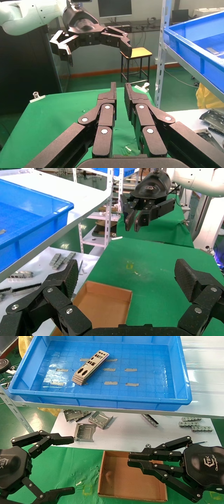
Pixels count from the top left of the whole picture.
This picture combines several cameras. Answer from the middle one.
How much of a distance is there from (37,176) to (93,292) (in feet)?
2.153

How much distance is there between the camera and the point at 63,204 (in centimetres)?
44.4

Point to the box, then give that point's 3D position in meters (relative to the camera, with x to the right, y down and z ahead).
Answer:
(103, 304), at (-0.031, 0.191, 0.549)

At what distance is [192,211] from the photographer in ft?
11.949

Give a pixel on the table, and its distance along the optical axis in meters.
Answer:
[152, 269], 0.731 meters

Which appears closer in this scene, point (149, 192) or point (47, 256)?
point (149, 192)

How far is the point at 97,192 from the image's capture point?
30.31 inches

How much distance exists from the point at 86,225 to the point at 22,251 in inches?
99.50

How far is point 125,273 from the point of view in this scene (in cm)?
70.0

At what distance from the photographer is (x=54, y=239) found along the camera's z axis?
0.413m

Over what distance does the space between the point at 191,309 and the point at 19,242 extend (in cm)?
31.0

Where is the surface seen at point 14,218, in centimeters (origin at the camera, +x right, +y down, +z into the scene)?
(-27.6, -9.5, 43.4)

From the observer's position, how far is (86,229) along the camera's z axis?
2.621 m

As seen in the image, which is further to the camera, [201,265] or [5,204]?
[201,265]

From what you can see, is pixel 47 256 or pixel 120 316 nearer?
pixel 120 316

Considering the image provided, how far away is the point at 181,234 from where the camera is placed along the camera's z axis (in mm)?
1356

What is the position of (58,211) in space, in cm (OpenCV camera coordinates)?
(-13.8, -10.5, 39.5)

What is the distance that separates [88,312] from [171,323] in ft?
0.930

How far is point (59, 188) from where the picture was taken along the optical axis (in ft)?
2.396
